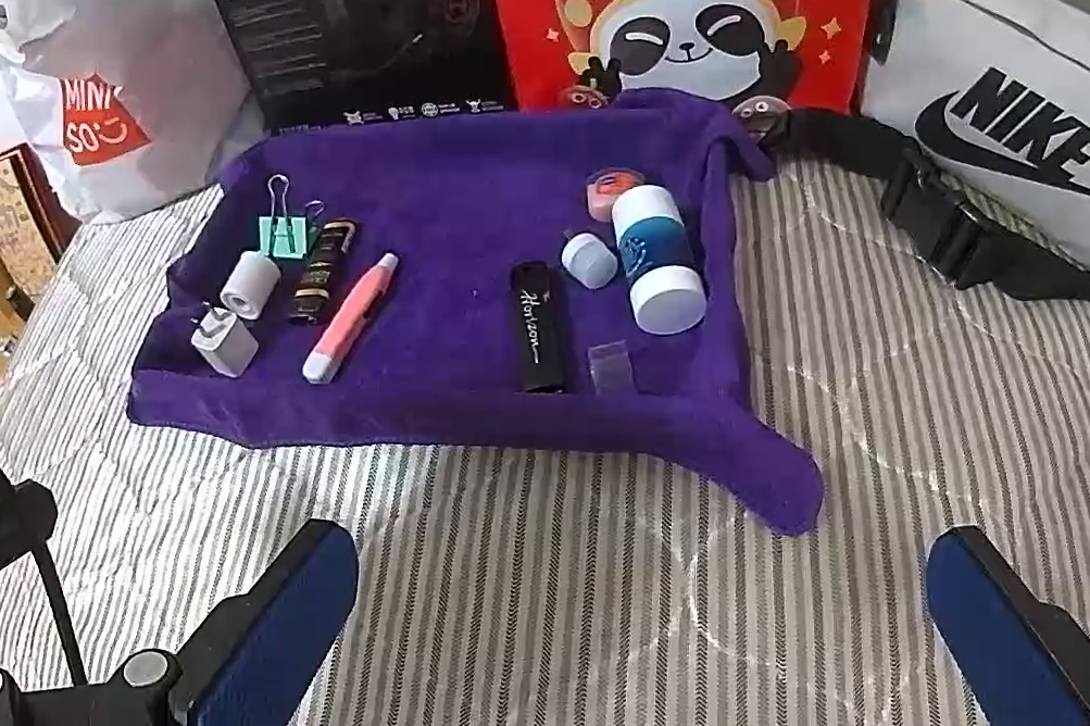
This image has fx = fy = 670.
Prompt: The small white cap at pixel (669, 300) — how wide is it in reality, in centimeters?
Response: The physical width of the small white cap at pixel (669, 300) comes out to 3.5 centimeters.

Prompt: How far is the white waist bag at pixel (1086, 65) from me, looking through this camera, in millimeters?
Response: The camera is separated from the white waist bag at pixel (1086, 65) by 277 millimeters.

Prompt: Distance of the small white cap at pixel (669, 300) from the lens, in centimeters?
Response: Relative to the camera, the small white cap at pixel (669, 300) sits at a depth of 31.4 centimeters.

